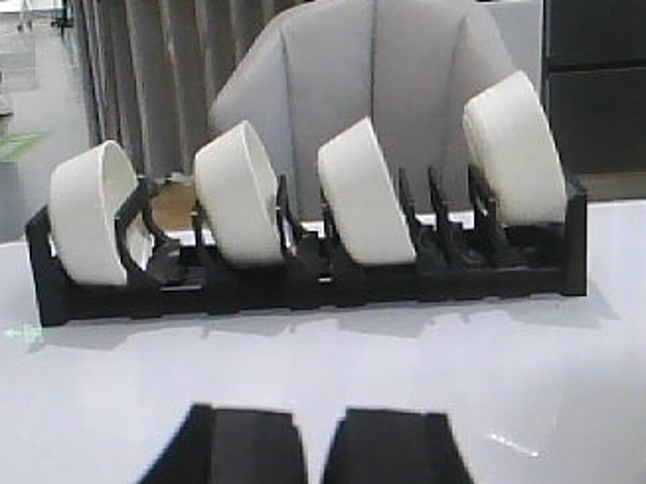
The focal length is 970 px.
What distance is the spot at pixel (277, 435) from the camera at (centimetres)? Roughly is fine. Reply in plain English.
The spot at pixel (277, 435) lies at roughly 11 cm from the camera.

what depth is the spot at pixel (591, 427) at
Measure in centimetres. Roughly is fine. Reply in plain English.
The distance from the camera to the spot at pixel (591, 427) is 53 cm.

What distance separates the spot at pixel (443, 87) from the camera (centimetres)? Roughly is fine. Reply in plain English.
The depth of the spot at pixel (443, 87) is 154 cm.

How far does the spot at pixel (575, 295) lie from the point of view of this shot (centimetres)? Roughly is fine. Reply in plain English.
The spot at pixel (575, 295) appears at a camera distance of 71 cm.

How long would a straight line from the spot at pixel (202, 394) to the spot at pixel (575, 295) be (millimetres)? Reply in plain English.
The distance from the spot at pixel (202, 394) to the spot at pixel (575, 295) is 285 mm.

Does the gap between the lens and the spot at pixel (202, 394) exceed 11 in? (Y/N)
Y

